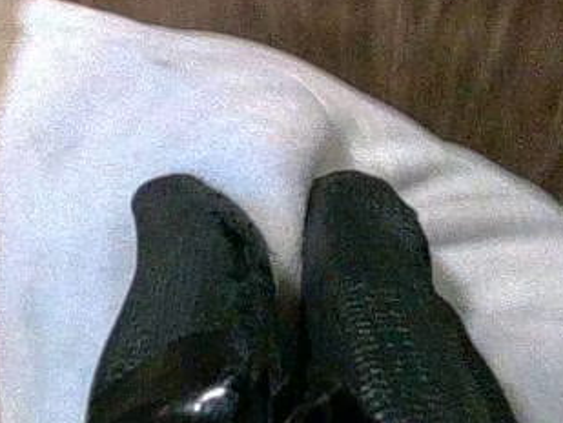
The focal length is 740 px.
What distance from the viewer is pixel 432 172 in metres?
0.116

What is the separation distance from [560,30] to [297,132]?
422 millimetres

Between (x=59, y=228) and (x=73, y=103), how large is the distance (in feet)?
0.130

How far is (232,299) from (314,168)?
3.8 centimetres

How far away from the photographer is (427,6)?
539 mm

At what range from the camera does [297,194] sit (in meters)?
0.097

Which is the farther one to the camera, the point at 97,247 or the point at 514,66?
the point at 514,66

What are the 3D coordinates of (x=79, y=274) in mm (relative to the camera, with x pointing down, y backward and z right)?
(10, -118, -33)

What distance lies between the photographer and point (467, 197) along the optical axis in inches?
4.11

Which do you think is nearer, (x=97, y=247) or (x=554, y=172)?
(x=97, y=247)

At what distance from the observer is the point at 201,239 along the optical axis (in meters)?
0.076

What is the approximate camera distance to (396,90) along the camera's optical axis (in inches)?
23.39

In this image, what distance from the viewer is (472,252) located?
97 mm

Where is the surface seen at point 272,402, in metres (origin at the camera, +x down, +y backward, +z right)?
(0.016, -0.066, -0.001)

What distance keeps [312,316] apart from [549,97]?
0.464 metres

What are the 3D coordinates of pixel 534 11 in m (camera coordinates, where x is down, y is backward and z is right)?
(-0.130, -0.485, 0.164)

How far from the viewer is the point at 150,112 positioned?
0.129 meters

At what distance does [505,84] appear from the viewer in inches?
20.46
